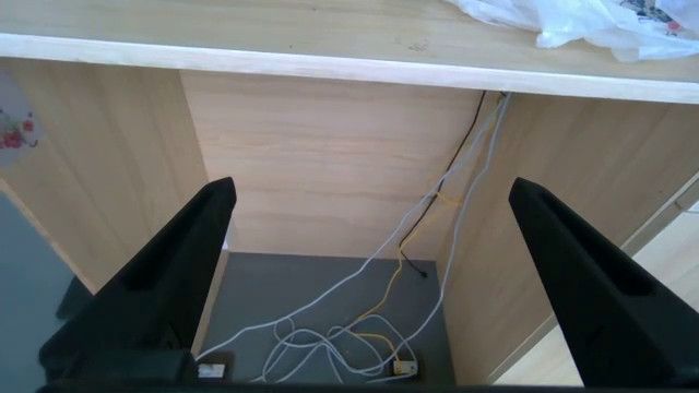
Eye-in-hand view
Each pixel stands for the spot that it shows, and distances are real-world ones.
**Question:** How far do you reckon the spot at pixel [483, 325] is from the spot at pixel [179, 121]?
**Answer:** 85.3 centimeters

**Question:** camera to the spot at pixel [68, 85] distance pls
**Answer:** 49.0 centimeters

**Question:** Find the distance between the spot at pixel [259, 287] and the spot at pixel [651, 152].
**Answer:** 103.5 centimeters

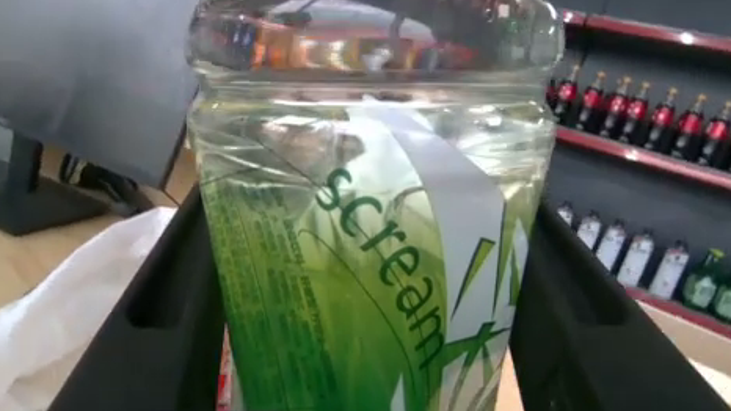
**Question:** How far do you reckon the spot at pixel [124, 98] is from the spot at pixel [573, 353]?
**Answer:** 66.9 centimeters

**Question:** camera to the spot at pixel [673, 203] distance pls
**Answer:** 179.4 centimeters

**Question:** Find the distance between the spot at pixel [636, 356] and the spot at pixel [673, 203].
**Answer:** 197.4 centimeters

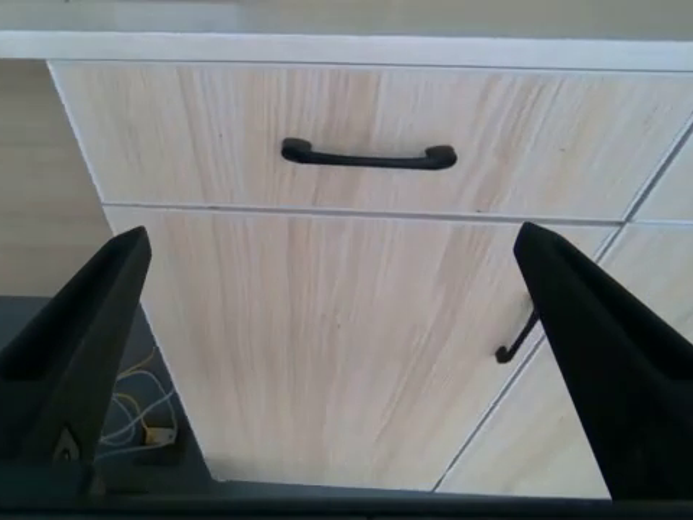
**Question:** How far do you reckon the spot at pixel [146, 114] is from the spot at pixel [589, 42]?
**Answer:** 31.4 centimeters

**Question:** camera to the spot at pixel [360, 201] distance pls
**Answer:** 42.5 centimeters

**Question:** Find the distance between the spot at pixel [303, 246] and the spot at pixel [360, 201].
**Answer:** 8.2 centimeters

